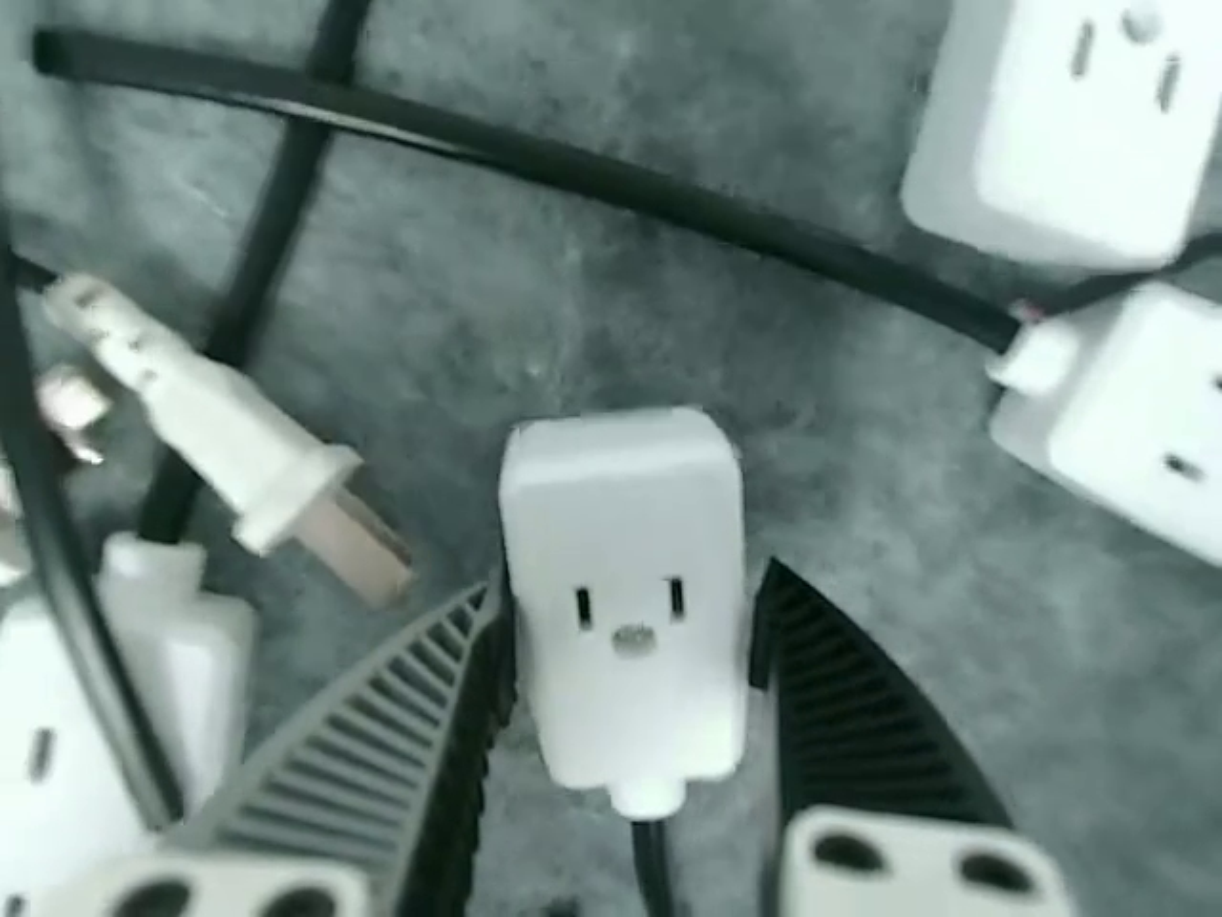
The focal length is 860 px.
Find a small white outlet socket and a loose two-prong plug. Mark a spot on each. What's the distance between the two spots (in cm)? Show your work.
Small white outlet socket: pixel (623, 575), depth ≈ 10.5 cm
Loose two-prong plug: pixel (228, 430), depth ≈ 10.3 cm
Difference in the image plane ≈ 5.0 cm
Depth difference = 10.5 - 10.3 = 0.2 cm
Distance = sqrt(difference in the image plane^2 + depth difference^2) = sqrt(5.0^2 + 0.2^2) = 5.0 cm
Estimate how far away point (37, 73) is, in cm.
10.5
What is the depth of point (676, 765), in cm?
11.6
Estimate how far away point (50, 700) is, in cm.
10.4
